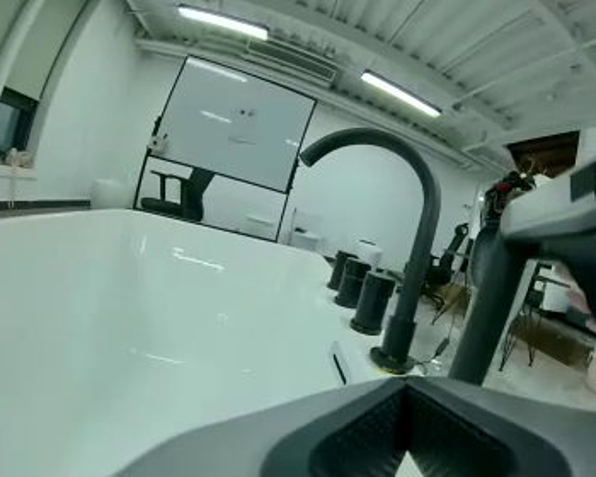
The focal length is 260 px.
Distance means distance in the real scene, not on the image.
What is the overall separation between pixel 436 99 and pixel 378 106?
1.254m

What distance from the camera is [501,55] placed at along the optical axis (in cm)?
178.3

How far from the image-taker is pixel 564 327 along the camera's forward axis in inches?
59.73

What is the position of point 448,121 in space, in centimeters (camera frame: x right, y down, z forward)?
(228.9, -199.0, 349.7)

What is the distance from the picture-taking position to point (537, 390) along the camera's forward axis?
978 millimetres

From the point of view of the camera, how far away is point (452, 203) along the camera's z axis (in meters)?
4.187

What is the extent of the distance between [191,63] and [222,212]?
2191 mm

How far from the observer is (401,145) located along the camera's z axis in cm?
33.4

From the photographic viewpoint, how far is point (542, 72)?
160.7cm

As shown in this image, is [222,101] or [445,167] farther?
[445,167]

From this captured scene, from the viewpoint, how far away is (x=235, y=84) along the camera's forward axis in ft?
7.063

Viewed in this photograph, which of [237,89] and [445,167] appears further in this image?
[445,167]

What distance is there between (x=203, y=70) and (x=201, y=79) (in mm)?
77

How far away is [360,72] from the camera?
3.311m

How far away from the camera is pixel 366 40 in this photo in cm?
253.4

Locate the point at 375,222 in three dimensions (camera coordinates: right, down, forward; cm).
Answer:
(130.1, -29.2, 429.3)

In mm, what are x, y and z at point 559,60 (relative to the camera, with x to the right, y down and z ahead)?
(2257, -1860, 1332)

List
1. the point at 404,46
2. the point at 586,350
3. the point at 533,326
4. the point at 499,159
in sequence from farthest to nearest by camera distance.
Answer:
the point at 499,159 → the point at 404,46 → the point at 533,326 → the point at 586,350

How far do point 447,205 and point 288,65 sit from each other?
354.1 centimetres

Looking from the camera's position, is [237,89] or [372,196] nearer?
[237,89]

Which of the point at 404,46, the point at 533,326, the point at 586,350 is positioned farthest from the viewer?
the point at 404,46

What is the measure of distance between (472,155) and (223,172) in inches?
160.39

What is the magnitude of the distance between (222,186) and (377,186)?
2.441 metres
